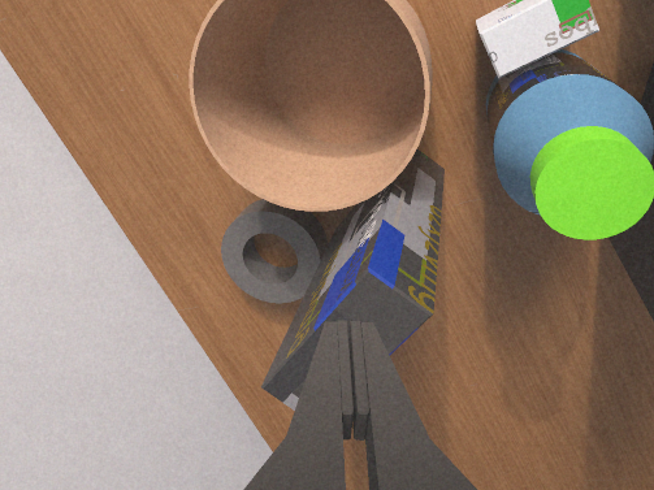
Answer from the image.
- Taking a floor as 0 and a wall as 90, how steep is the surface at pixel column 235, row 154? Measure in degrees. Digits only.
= 89
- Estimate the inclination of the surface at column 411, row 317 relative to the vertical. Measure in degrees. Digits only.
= 90
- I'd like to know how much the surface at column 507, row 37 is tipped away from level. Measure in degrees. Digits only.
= 0
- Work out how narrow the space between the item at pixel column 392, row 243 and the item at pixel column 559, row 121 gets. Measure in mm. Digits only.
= 29
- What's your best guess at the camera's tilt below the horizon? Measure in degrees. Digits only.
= 60
